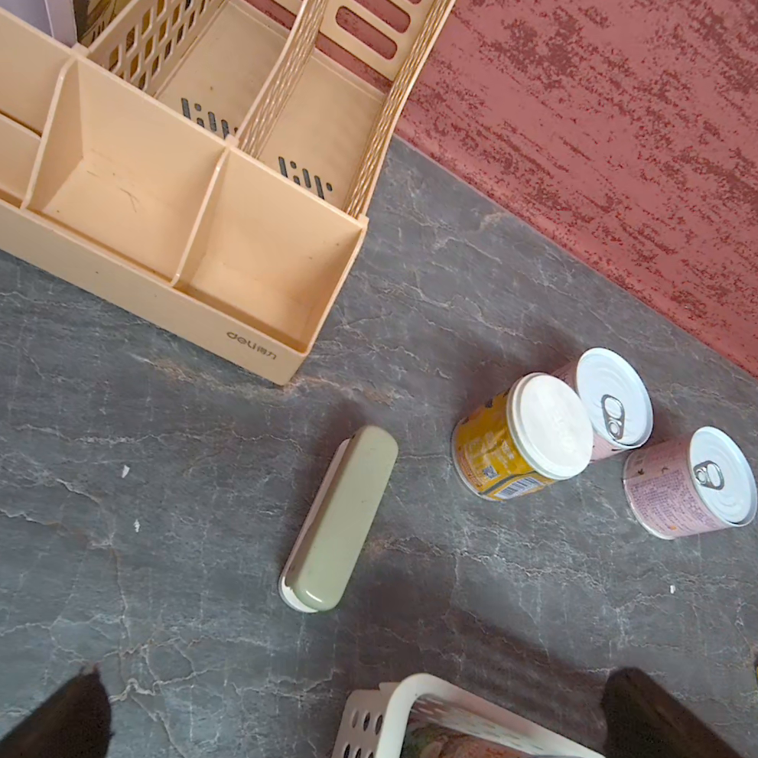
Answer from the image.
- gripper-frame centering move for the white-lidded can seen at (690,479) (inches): right by 10.1 and down by 5.4
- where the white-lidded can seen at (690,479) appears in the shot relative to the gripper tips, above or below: above
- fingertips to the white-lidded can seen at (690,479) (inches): 15.5
